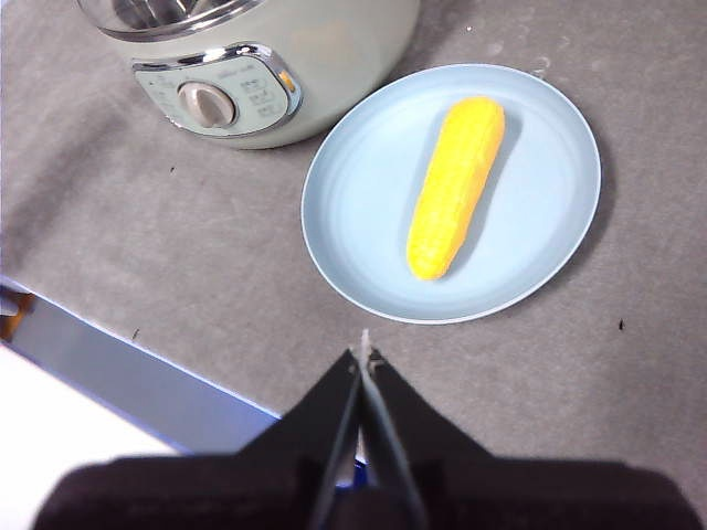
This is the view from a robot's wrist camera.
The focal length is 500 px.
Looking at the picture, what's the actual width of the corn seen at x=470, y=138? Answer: I'd say 38 mm.
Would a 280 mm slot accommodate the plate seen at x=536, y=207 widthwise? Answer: yep
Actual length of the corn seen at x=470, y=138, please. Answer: I'd guess 130 mm.
